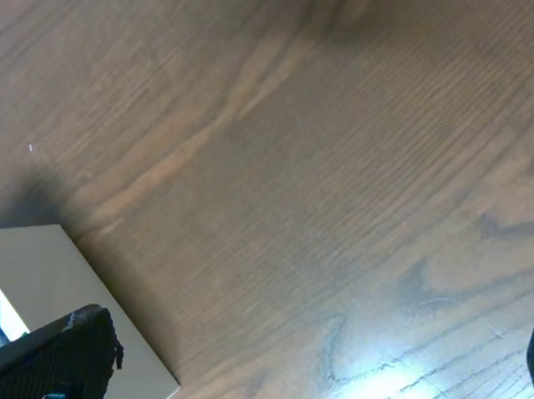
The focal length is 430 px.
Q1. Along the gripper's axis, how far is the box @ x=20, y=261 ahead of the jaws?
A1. About 20.4 cm.

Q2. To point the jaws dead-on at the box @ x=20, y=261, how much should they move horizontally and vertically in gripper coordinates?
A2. Left: 23.1 cm / down: 11.9 cm.

